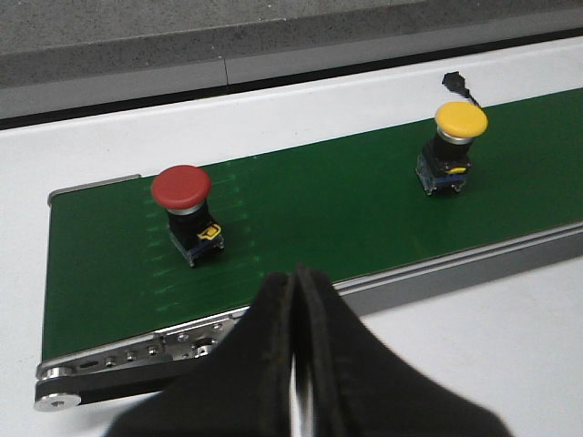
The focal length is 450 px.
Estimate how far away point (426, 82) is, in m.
0.59
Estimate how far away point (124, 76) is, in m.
0.53
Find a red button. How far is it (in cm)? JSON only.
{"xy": [180, 187], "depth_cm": 29.5}
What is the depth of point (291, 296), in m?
0.10
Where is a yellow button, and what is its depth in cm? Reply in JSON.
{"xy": [460, 118], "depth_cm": 33.0}
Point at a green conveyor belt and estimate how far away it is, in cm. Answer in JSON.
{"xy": [341, 207], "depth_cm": 37.6}
